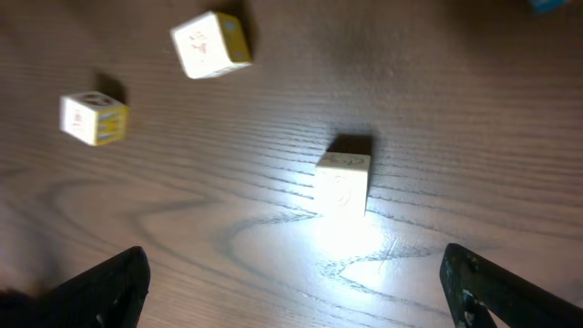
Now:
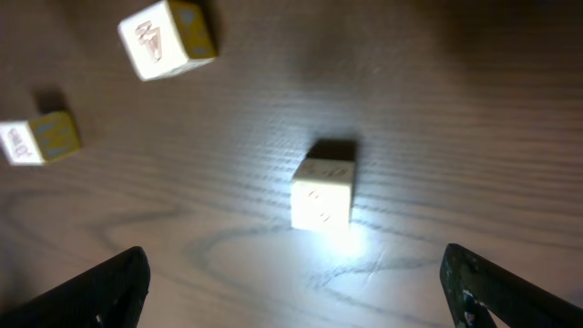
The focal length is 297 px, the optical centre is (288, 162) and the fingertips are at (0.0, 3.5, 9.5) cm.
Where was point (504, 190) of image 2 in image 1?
[506, 182]
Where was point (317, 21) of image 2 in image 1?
[340, 31]
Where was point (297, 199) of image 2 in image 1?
[319, 186]
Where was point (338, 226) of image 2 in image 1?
[355, 215]
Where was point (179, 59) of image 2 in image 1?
[223, 62]
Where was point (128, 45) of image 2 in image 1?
[179, 49]
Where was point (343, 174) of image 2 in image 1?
[362, 163]
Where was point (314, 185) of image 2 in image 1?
[335, 172]
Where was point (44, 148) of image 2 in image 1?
[99, 133]
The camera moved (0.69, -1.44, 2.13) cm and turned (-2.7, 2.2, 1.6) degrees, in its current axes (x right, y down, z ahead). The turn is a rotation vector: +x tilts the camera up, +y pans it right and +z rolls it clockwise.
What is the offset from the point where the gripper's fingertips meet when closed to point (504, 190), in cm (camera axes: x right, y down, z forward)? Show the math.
Same point in image 1: (506, 182)
Lens distortion: small
Without the rotation = (506, 182) rotated by (2.7, -2.2, -1.6) degrees = (489, 162)
Parallax in y = 162 − 190 = -28 px
Pixels from centre = 162 − 162 = 0 px
Depth = (focal length × move down − pixels from centre × move ahead) ÷ parallax = (297 × (-1.44) − 0 × 2.13) ÷ (-28) = (-427.68 − 0) ÷ (-28) = -427.68 ÷ (-28) = 15.3 cm
Right of the camera ≈ 11.3 cm
Down from the camera ≈ 1.5 cm
From the fingertips = (right, down, depth) − fingertips = (11.3, 1.5, 15.3) − (0.0, 3.5, 9.5) = (11.3, -2.0, 5.8) cm
If I closed now, would that point be between the fingertips? no
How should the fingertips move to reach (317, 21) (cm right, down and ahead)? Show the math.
Same point in image 1: (340, 31)
Lens distortion: small
Without the rotation = (340, 31) rotated by (2.7, -2.2, -1.6) degrees = (325, 13)
Parallax in x = 325 − 317 = 8 px, too small to triangulate
Depth by eye ≈ 14.8 cm
Right of the camera = (x − centre x) × depth ÷ focal length = (317 − 288) × 14.8 ÷ 297 = 1.4 cm
Down from the camera = (y − centre y) × depth ÷ focal length = (21 − 162) × 14.8 ÷ 297 = -7.0 cm
From the fingertips = (right, down, depth) − fingertips = (1.4, -7.0, 14.8) − (0.0, 3.5, 9.5) = (1.4, -10.5, 5.3) cm
If I closed now, would that point be between the fingertips? no
